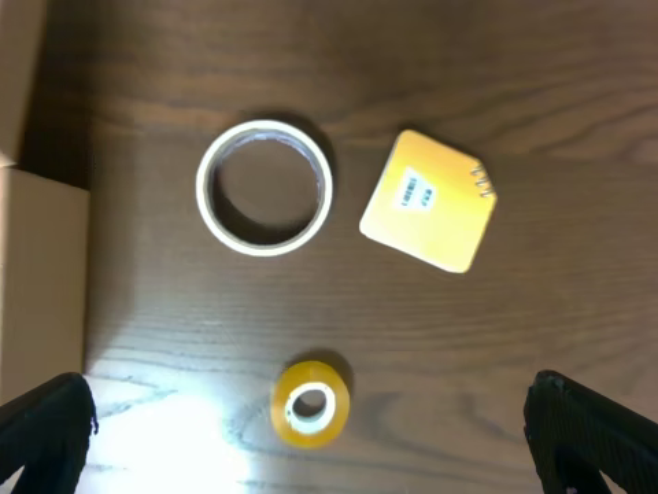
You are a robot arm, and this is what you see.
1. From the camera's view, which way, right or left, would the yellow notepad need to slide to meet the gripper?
left
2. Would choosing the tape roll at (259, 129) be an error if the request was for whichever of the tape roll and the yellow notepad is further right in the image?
yes
